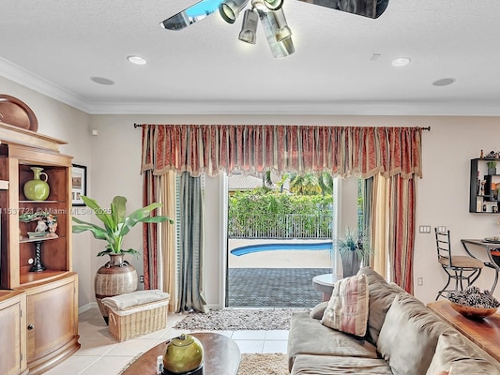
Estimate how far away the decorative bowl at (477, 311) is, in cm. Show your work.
Edges: (450, 304), (497, 310)
Real span ~ 39.3 cm
Span in the image = sqrt((497 - 450)**2 + (310 - 304)**2) = 47 px
Focal length ~ 330 px
Depth = focal length * real span / span in the image = 330 * 39.3 / 47 = 275.9 cm
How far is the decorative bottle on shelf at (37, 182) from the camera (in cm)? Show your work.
Edges: (36, 166), (36, 201)
Real span ~ 34.4 cm
Span in the image = 201 - 166 = 35 px
Depth = focal length * real span / span in the image = 330 * 34.4 / 35 = 324.3 cm
